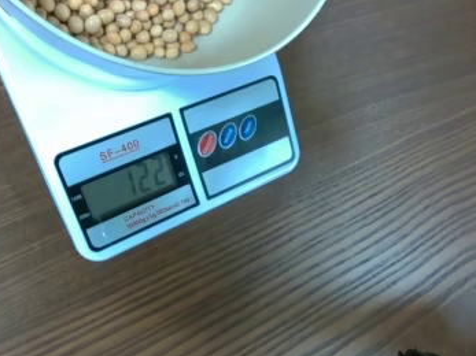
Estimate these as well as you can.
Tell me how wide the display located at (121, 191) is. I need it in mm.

20 millimeters.

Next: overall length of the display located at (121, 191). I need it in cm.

5.0 centimeters.

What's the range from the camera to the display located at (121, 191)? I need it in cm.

24.0 centimeters.

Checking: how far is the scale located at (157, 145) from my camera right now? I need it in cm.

24.4 centimeters.

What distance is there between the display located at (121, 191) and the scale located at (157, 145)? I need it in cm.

3.1 centimeters.

